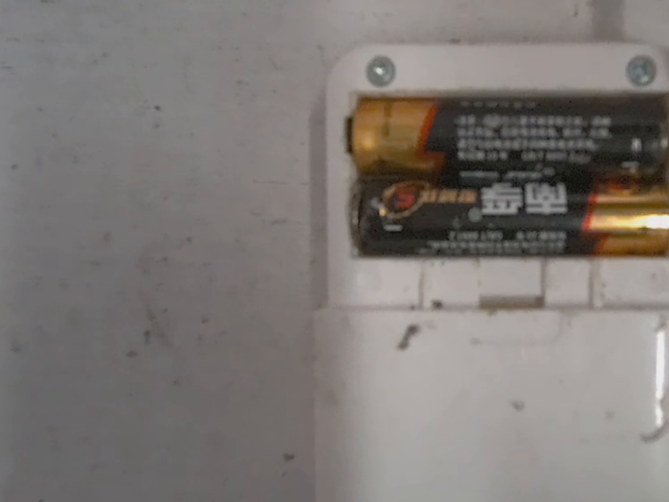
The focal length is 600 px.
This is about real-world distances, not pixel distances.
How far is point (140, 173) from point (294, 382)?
0.041 meters

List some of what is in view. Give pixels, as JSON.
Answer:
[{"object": "white remote control", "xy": [507, 453]}]

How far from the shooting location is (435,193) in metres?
0.078

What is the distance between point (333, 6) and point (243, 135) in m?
0.025

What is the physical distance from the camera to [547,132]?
0.077 metres

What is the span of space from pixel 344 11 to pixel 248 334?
0.052 meters

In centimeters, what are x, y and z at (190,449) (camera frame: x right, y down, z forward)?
(-2.2, 3.0, 11.2)

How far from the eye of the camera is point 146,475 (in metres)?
0.114

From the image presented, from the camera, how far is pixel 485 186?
77 millimetres

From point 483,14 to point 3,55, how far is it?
80 mm

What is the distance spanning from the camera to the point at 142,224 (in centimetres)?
11.0

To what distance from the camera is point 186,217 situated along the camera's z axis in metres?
0.108

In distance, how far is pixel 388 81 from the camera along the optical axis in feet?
0.280

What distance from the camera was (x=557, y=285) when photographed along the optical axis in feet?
0.236

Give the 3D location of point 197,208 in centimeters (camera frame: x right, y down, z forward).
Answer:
(-2.1, -0.7, 10.8)

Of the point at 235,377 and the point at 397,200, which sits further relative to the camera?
the point at 235,377

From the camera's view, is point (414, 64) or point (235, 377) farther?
point (235, 377)
